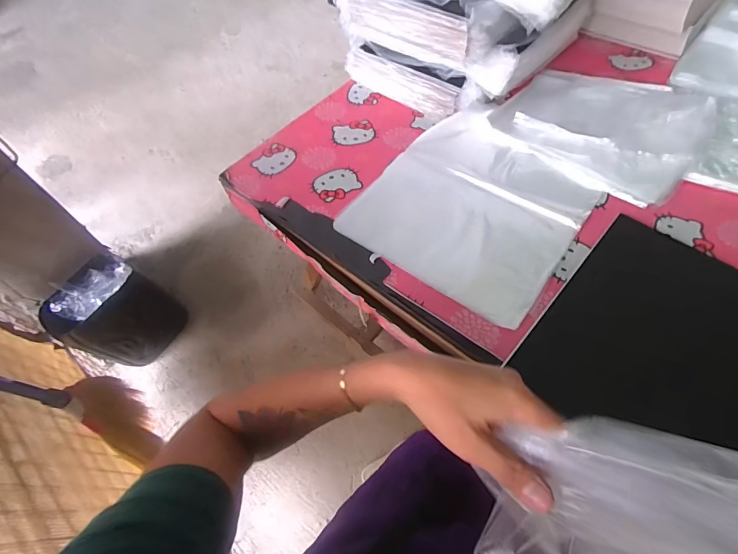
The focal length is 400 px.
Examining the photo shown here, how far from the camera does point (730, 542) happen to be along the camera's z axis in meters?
0.21

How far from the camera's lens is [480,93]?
0.73m

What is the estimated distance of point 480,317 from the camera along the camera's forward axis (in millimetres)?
551

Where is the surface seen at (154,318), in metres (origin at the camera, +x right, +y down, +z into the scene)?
(-0.764, 0.146, 1.413)

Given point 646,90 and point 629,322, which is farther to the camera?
point 646,90

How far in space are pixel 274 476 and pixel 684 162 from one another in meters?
1.33

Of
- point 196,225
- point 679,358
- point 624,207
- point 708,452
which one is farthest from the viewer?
point 196,225

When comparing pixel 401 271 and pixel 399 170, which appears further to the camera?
pixel 399 170

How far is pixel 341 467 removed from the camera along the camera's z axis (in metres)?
1.28

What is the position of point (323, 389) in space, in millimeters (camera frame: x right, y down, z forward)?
(-39, 96, 339)

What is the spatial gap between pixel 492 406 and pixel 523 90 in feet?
2.41

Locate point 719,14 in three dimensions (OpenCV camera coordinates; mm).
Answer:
(761, -570, 864)

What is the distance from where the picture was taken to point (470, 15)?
609mm

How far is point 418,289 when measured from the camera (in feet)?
1.91

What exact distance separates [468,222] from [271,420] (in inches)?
16.86

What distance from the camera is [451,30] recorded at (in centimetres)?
64.1

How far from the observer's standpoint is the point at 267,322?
5.220 ft

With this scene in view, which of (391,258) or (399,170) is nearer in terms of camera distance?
(391,258)

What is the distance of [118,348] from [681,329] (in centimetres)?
154.1

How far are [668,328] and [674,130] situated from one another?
36.9 centimetres

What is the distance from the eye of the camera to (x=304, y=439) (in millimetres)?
1317

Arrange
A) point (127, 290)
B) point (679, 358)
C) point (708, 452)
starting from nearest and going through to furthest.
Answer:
point (708, 452) < point (679, 358) < point (127, 290)

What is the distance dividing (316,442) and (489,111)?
3.638 feet
